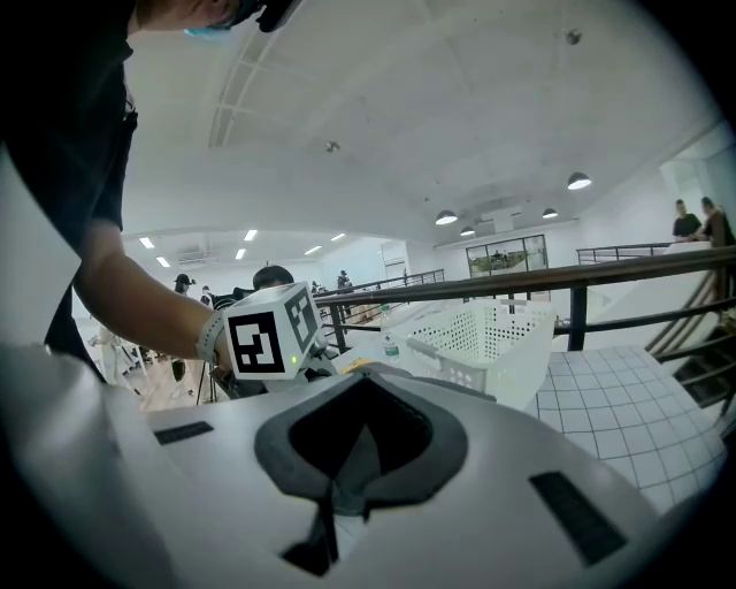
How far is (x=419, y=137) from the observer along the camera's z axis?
99.52 inches

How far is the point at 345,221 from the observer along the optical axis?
3.555 m

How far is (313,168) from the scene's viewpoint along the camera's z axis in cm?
273.9

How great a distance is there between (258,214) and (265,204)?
0.687 ft

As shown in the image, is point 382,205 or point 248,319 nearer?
point 248,319

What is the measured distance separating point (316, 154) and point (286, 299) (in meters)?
3.634

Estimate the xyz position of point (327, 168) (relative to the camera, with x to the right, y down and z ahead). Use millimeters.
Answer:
(-793, -2396, 2903)

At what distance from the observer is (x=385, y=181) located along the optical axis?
376.3cm

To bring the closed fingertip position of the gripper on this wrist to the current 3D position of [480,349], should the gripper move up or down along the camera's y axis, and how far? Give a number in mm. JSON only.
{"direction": "down", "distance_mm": 142}

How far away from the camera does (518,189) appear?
13.041 ft

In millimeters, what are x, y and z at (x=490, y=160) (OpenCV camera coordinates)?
(2933, -3159, 3045)

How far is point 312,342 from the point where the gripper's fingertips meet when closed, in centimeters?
7.7

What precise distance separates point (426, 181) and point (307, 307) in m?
4.924

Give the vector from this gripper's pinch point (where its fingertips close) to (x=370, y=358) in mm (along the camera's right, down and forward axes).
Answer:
(18, 221, 584)

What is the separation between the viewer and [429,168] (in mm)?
3429

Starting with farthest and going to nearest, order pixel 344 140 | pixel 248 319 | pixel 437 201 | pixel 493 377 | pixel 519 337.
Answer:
pixel 437 201
pixel 344 140
pixel 519 337
pixel 493 377
pixel 248 319

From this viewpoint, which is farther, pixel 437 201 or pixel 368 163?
pixel 437 201

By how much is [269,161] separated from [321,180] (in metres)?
1.016

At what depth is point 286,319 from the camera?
0.417ft

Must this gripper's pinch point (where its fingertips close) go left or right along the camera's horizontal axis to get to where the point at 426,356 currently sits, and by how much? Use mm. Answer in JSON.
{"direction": "right", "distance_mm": 109}

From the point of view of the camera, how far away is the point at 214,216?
1.872 m

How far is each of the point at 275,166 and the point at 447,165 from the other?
3.655 metres

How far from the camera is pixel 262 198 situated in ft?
7.616

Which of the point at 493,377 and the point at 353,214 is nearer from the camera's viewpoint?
the point at 493,377

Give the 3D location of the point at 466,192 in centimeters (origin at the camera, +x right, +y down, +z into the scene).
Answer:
(294.3, -298.3, 438.2)

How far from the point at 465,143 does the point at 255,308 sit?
4467 mm

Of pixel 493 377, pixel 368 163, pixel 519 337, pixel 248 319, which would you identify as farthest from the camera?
pixel 368 163
